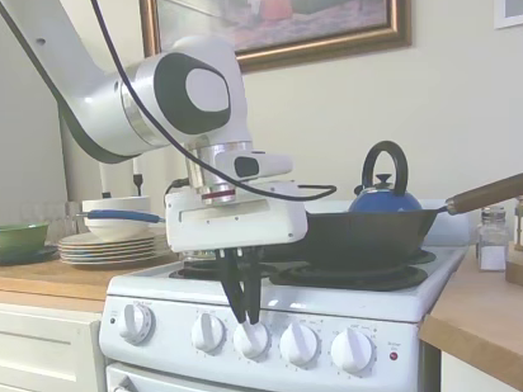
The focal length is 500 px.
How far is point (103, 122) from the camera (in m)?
0.540
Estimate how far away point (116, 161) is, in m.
0.597
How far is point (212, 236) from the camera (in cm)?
63.5
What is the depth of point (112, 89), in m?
0.528
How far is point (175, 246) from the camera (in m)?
0.672
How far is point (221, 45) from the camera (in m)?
0.588
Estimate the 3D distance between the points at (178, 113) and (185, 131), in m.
0.022
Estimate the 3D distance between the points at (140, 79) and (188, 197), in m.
0.179
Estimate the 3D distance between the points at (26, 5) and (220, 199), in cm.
28.2
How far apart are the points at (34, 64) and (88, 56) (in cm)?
5.9
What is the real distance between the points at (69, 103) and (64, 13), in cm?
9.1
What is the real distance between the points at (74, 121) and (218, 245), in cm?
22.0
